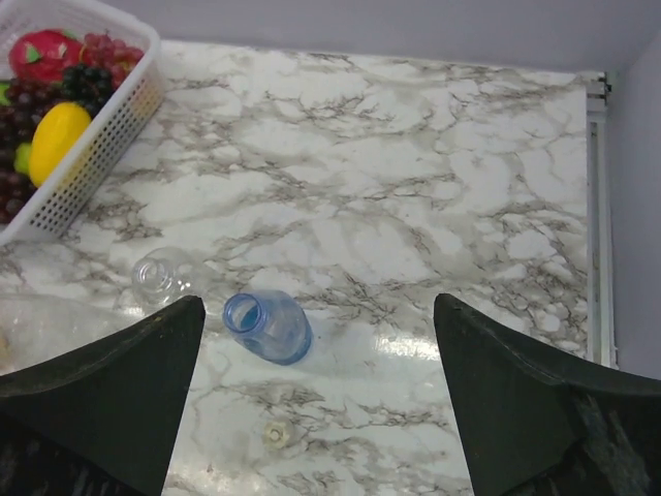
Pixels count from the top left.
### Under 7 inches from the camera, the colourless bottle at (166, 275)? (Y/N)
N.

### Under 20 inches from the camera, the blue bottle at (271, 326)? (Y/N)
Y.

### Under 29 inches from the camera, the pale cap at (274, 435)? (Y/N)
Y.

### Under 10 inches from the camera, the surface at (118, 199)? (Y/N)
N.

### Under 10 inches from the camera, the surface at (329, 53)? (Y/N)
N.

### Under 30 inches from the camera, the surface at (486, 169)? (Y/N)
Y.

